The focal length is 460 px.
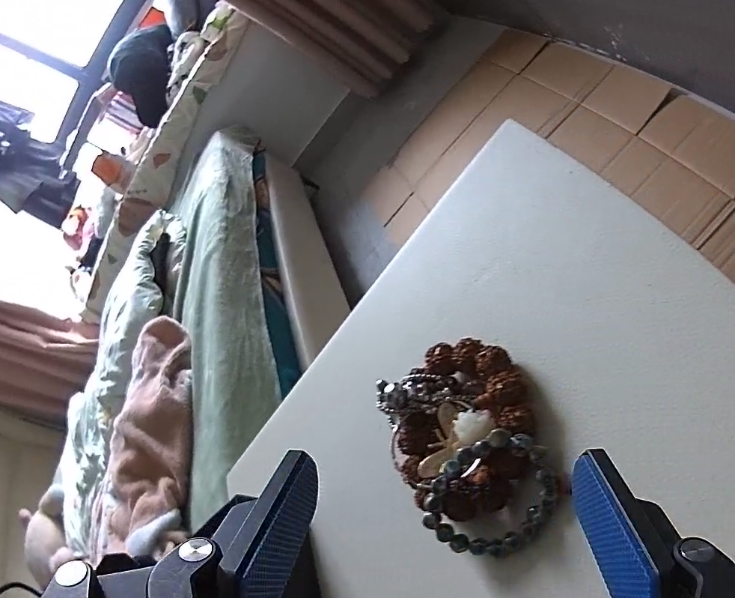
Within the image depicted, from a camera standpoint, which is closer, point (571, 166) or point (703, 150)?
point (571, 166)

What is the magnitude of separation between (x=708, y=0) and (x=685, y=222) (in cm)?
34.6

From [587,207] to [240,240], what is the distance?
0.839 m

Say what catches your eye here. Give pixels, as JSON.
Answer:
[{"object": "bright dark-framed window", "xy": [24, 19]}]

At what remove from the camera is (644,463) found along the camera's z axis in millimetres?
151

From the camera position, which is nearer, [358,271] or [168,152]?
[358,271]

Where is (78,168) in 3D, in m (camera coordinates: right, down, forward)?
(-1.558, -0.710, 2.044)

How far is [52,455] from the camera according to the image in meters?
1.943

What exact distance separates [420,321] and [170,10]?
6.228 ft

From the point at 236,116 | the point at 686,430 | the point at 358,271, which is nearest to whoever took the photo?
the point at 686,430

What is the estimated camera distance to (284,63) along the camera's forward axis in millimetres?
1506

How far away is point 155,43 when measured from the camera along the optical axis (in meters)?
1.686

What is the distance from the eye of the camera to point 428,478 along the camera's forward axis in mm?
218

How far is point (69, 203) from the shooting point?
197.0 cm

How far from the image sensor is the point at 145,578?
0.232ft

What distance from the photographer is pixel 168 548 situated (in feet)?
1.522

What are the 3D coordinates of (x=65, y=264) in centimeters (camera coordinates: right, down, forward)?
(-171.4, -23.2, 219.2)

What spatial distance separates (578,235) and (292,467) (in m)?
0.185
